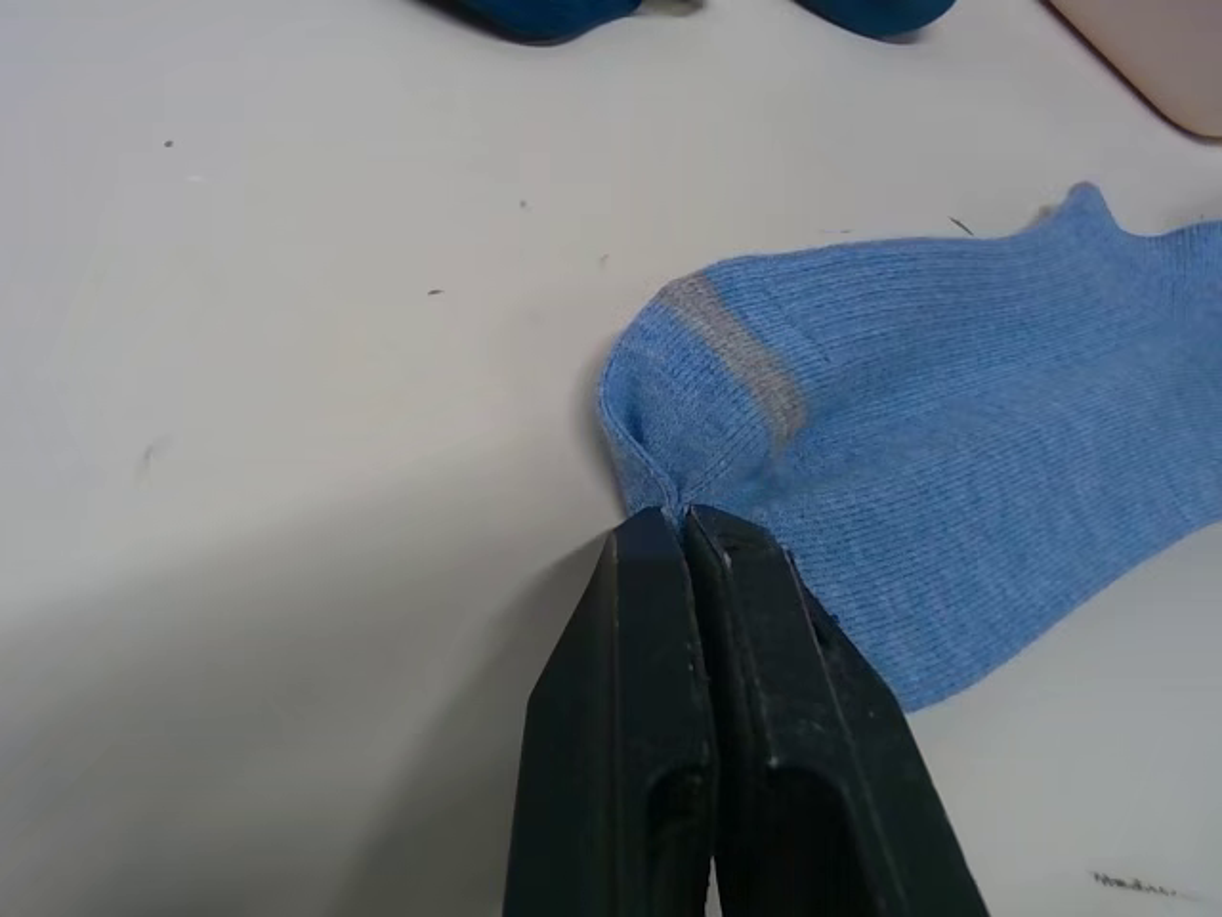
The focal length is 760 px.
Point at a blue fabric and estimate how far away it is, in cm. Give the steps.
Pixel: (969, 425)
Opposite edges: (894, 241), (985, 673)
Size in pixels = sqrt((985 - 894)**2 + (673 - 241)**2) = 441 px
Real size ~ 7.5 cm
Depth = focal length * real size / size in pixels = 760 * 7.5 / 441 = 12.9 cm
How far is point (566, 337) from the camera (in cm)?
12.1
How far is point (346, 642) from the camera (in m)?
0.09
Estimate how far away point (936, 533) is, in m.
0.11
